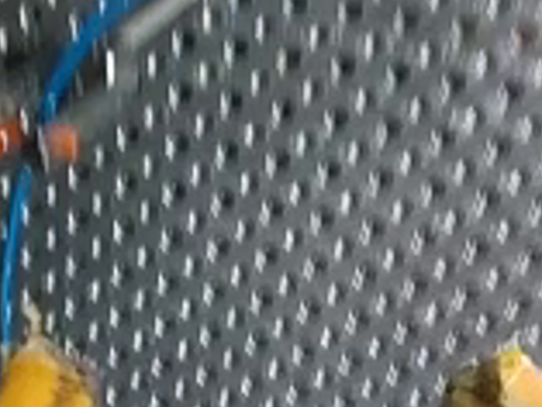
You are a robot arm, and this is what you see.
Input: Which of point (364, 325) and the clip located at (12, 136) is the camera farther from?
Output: It's point (364, 325).
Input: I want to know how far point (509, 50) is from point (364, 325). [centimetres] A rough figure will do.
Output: About 13 centimetres, straight-line.
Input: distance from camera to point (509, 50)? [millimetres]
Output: Roughly 363 millimetres.
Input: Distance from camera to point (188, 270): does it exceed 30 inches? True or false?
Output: false
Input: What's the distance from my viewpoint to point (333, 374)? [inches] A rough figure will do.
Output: The depth is 17 inches.
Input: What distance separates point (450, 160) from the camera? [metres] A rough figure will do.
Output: It's about 0.38 metres away.
